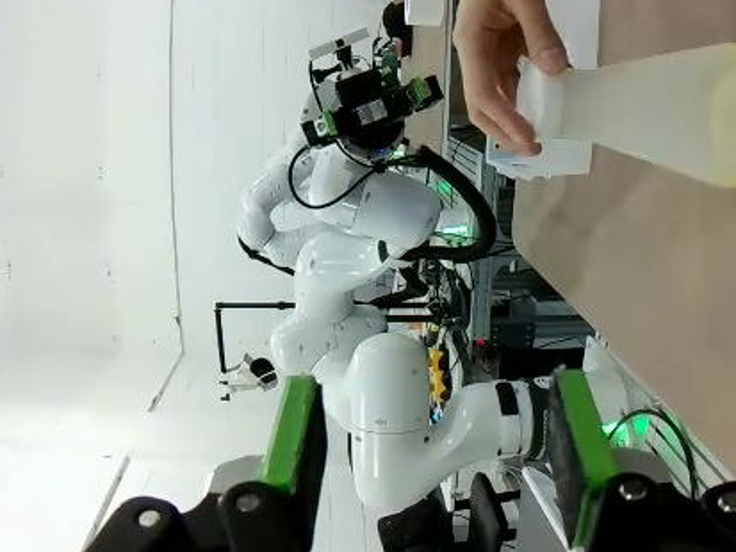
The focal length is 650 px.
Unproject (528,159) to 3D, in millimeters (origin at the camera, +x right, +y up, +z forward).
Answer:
(184, 134, 715)

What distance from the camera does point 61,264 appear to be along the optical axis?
15.593 ft

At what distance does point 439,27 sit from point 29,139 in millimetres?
3923

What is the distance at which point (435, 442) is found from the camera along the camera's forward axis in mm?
854

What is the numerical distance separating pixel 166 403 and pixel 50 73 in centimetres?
260.6

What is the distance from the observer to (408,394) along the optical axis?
2.776ft

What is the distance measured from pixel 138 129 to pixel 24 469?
2.564 m

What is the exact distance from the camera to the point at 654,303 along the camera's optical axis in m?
0.547

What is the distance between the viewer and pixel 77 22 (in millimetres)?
4236

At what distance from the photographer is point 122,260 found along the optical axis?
4.834 meters

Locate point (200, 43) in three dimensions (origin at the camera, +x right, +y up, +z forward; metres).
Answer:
(-1.259, 1.696, 4.431)

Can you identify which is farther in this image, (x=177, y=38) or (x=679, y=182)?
(x=177, y=38)

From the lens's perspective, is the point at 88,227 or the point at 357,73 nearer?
the point at 357,73

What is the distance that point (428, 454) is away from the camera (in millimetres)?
846

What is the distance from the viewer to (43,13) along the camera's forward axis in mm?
4183

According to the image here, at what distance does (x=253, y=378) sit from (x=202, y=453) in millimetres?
1435

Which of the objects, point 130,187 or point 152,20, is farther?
point 130,187

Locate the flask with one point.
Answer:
[651, 111]
